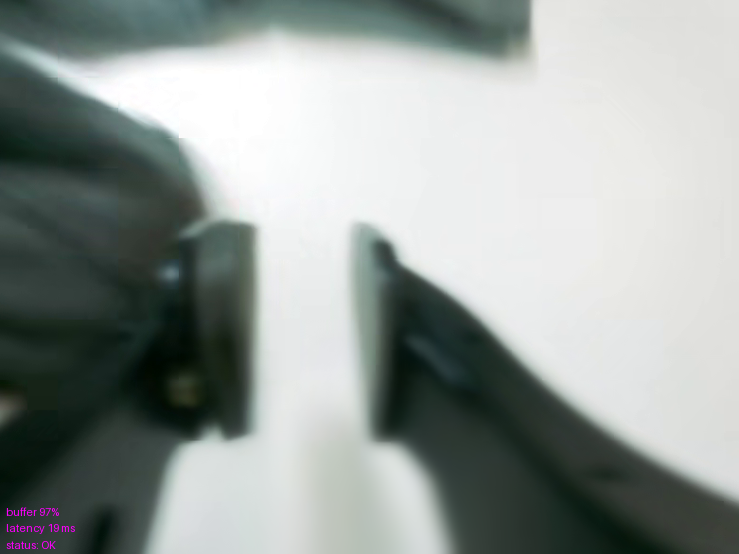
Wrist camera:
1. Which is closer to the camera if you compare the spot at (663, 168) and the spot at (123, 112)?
the spot at (123, 112)
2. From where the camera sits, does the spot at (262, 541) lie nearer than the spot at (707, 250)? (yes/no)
yes
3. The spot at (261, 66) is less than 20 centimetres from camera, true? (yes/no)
yes
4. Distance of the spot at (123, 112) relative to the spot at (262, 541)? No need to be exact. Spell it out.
thirteen centimetres
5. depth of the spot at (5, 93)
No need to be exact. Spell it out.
fourteen centimetres
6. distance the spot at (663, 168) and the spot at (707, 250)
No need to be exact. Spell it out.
three centimetres
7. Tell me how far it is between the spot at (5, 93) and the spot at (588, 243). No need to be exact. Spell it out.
eighteen centimetres
